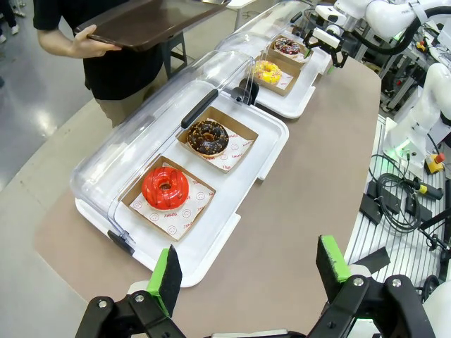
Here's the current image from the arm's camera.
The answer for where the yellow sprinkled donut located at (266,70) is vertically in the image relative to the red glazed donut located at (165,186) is up.
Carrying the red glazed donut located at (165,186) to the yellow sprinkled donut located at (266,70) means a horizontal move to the right in the frame.
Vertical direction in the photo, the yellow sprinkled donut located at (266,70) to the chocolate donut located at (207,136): down.
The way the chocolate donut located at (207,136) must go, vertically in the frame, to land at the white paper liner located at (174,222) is down.
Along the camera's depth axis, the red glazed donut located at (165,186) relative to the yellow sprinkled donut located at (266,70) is closer.
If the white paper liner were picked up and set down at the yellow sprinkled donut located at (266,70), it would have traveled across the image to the right.
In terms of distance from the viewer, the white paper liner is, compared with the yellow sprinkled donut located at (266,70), closer.
